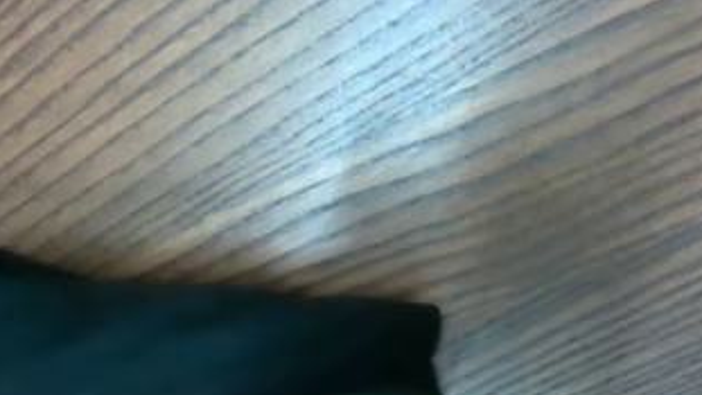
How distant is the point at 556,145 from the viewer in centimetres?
23.9

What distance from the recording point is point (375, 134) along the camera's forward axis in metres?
0.247

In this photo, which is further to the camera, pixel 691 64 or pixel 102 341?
pixel 102 341

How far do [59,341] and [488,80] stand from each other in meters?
0.174

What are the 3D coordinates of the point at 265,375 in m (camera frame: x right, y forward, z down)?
(-0.029, 0.246, 0.061)

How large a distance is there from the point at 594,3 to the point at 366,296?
119mm

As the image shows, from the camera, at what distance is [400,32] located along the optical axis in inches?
9.52

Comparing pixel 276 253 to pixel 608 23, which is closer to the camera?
pixel 608 23

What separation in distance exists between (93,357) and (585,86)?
0.189 m

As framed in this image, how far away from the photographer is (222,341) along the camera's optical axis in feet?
0.806

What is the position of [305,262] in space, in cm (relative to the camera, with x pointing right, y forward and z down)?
(-1.6, 25.5, 2.3)

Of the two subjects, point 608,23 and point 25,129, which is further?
point 25,129

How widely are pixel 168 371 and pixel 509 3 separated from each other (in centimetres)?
16.7

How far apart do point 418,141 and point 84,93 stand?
0.396 feet

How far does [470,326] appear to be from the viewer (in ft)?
0.819

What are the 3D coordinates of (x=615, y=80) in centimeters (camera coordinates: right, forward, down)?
(8.2, 23.4, -3.6)

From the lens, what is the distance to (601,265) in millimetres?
241

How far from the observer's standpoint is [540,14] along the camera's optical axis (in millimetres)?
235

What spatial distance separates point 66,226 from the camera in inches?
10.54

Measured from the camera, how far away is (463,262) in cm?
24.7

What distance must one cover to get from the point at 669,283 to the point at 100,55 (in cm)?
20.7
